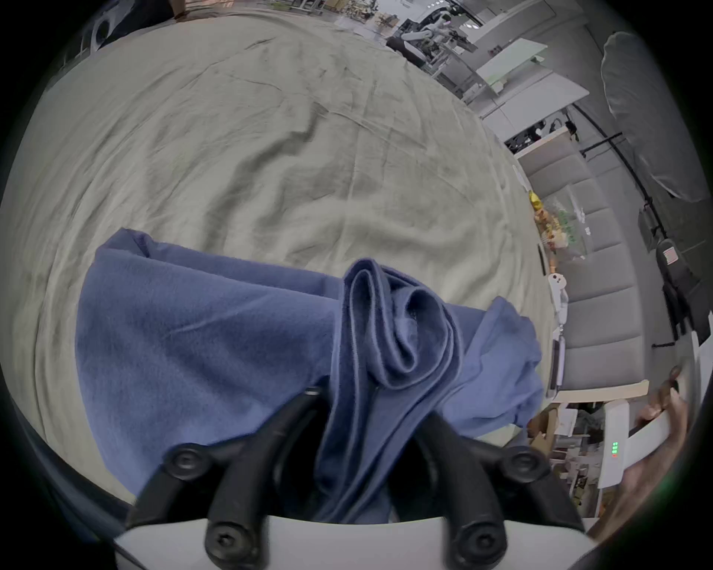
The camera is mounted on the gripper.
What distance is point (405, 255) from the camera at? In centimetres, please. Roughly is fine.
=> Roughly 20 cm
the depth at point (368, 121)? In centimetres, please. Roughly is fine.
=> Roughly 23 cm
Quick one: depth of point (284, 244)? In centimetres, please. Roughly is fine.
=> Roughly 15 cm
